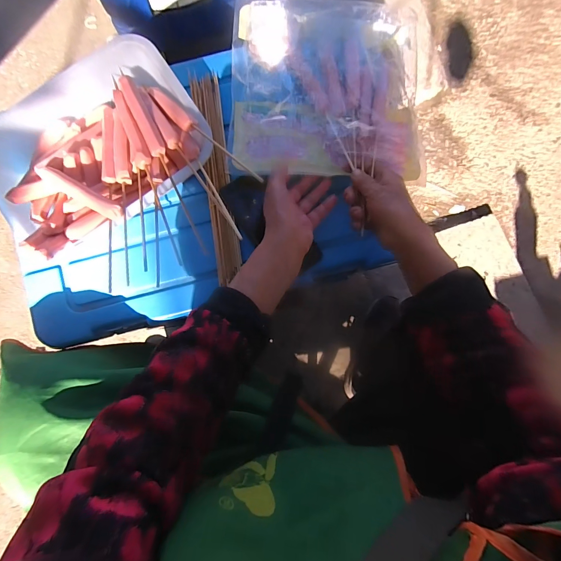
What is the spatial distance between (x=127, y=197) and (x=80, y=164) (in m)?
0.080

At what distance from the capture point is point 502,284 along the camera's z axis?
93.7 cm

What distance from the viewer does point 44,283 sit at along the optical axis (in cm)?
45.5

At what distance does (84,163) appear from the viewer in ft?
1.371

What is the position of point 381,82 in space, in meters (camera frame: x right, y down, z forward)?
(0.138, -0.273, 0.450)

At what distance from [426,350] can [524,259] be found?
2.847 feet

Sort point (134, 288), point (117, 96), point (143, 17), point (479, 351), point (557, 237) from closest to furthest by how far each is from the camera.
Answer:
point (479, 351), point (117, 96), point (134, 288), point (143, 17), point (557, 237)

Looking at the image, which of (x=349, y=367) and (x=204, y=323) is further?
(x=349, y=367)

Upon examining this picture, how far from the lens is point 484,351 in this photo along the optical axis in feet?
0.984

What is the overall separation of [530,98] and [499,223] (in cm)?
40.7

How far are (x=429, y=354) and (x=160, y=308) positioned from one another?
1.171 ft

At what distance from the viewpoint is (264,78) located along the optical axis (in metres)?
0.445

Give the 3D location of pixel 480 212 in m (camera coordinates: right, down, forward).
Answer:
(0.597, -0.204, 0.991)

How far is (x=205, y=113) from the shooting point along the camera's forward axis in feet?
1.515

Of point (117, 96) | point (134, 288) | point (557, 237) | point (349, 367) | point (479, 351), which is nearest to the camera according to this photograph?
point (479, 351)

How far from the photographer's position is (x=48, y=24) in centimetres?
92.9

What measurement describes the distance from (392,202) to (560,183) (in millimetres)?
961

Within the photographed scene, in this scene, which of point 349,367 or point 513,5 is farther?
point 513,5

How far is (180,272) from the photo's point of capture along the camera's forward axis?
0.471 m

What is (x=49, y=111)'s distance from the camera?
42.5cm

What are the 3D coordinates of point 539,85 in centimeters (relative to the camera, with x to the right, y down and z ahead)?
(78.6, -59.4, 101.3)

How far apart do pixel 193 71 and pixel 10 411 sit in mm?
498

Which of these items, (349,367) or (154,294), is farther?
(349,367)
